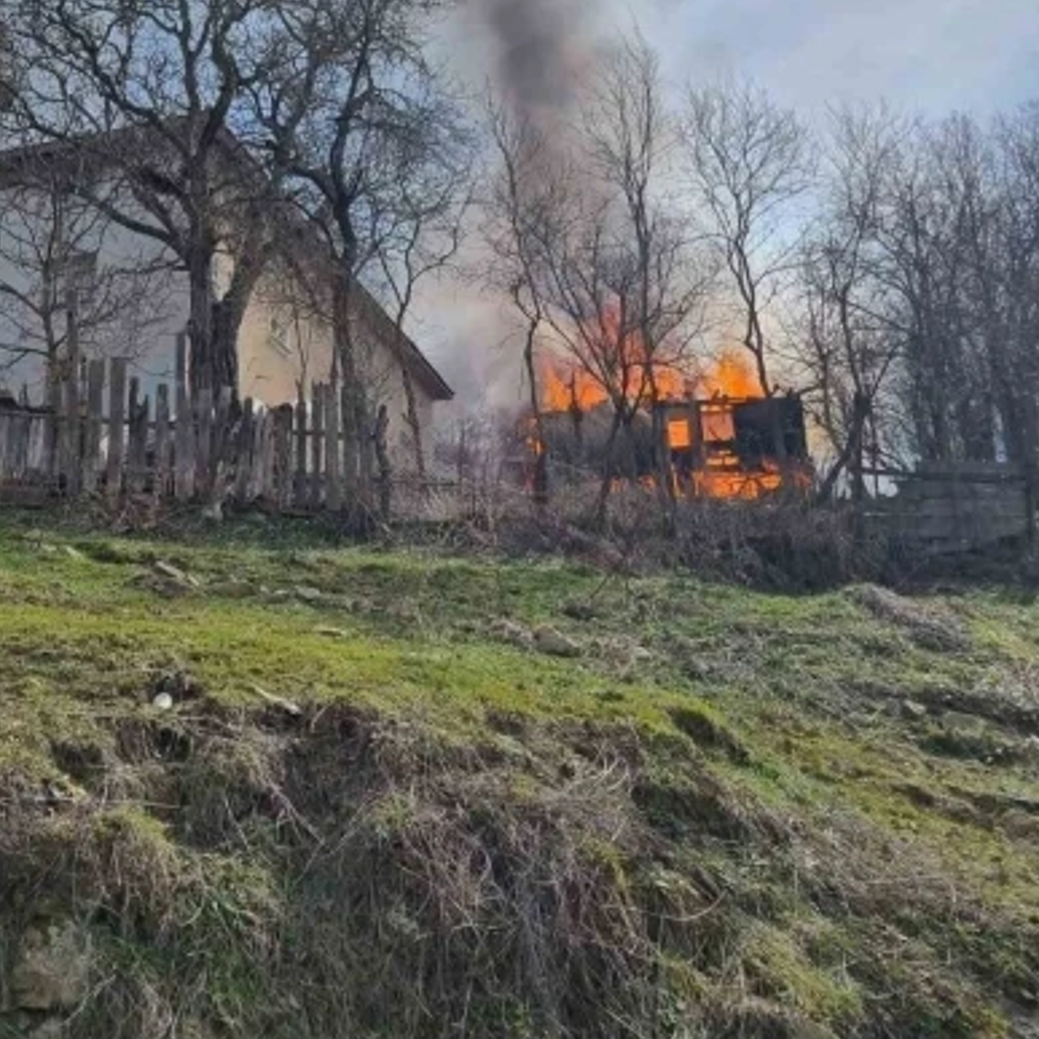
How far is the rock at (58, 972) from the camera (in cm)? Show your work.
Endpoints: (51, 923), (51, 1012)
Physical size ≈ 25.8 cm
Size in the image = 1012 - 923 = 89 px
Focal length ≈ 1070 px
Distance from the camera = focal length · physical size / size in the image = 1070 · 25.8 / 89 = 310.2 cm
